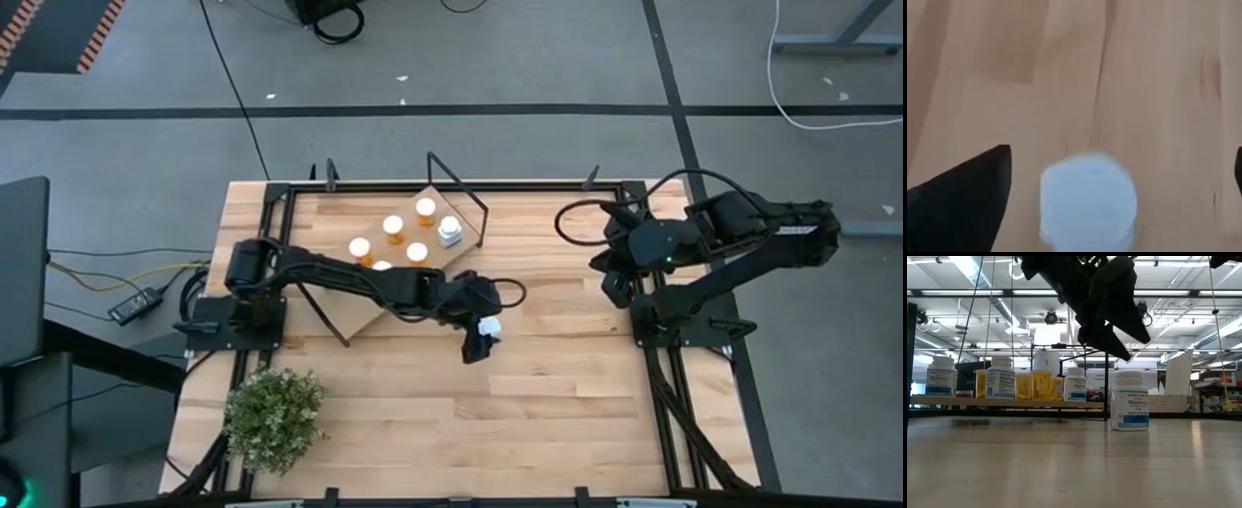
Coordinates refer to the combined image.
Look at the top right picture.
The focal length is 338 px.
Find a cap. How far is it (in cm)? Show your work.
Pixel: (1089, 226)
Edges: (1040, 212), (1136, 212)
Size in the image = 1136 - 1040 = 96 px
True size: about 3.8 cm
Depth = focal length * true size / size in the image = 338 * 3.8 / 96 = 13.4 cm
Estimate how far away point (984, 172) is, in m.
0.083
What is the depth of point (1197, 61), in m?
0.261
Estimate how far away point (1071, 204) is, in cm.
13.3
